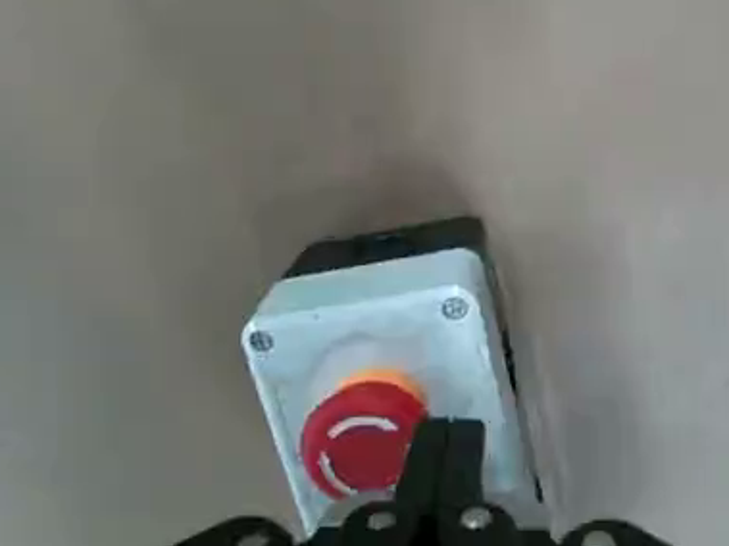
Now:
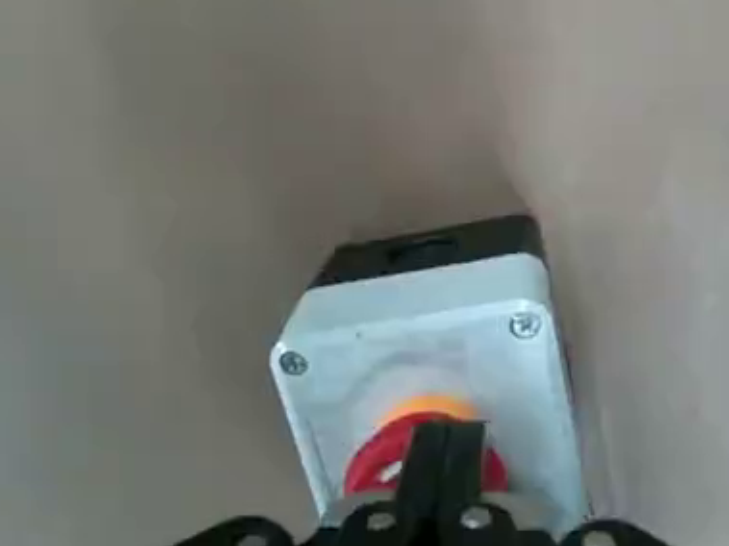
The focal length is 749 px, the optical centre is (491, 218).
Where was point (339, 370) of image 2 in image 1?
[300, 346]
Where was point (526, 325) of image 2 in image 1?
[456, 308]
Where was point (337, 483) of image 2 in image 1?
[297, 444]
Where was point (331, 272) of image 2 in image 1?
[300, 266]
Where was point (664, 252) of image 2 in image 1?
[595, 247]
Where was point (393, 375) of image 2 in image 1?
[346, 351]
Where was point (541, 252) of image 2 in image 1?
[483, 248]
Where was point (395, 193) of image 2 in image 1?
[356, 196]
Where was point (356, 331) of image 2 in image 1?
[315, 314]
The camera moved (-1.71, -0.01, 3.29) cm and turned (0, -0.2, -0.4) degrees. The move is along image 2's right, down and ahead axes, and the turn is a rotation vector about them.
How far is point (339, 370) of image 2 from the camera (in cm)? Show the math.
Match in image 1: (300, 346)
Lens distortion: small
Without the rotation = (300, 346) rotated by (0, 0.2, 0.4) degrees = (302, 345)
Parallax in x = 302 − 339 = -37 px
Pixels from centre = 302 − 491 = -189 px
Depth = (focal length × move right − pixels from centre × move ahead) / parallax = (749 × (-1.71) − (-189) × 3.29) / (-37) = (-1280.79 − (-621.81)) / (-37) = -658.98 / (-37) = 17.8 cm
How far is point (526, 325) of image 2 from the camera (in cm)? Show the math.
Match in image 1: (456, 308)
Lens distortion: small
Without the rotation = (456, 308) rotated by (0, 0.2, 0.4) degrees = (458, 308)
Parallax in x = 458 − 526 = -68 px
Pixels from centre = 458 − 491 = -33 px
Depth = (focal length × move right − pixels from centre × move ahead) / parallax = (749 × (-1.71) − (-33) × 3.29) / (-68) = (-1280.79 − (-108.57)) / (-68) = -1172.22 / (-68) = 17.2 cm
